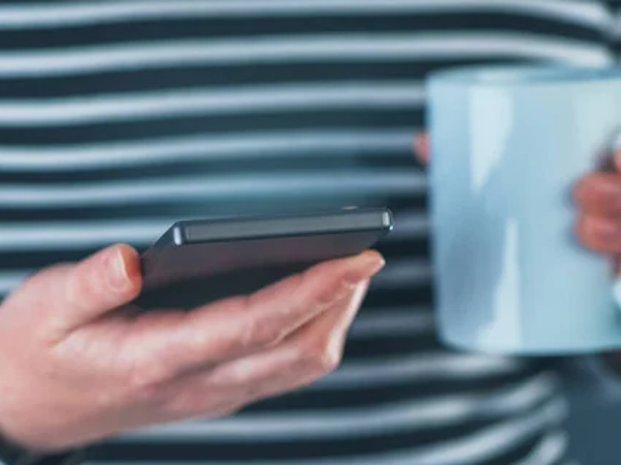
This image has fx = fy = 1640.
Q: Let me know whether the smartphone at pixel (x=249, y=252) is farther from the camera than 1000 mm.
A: No
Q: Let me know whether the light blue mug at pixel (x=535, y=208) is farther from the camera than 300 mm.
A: Yes
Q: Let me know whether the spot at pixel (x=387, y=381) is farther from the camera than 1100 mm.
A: No
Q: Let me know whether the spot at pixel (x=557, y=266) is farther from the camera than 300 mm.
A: Yes
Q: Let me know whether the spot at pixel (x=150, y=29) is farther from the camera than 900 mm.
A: No
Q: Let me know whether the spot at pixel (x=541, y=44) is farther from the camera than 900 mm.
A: No
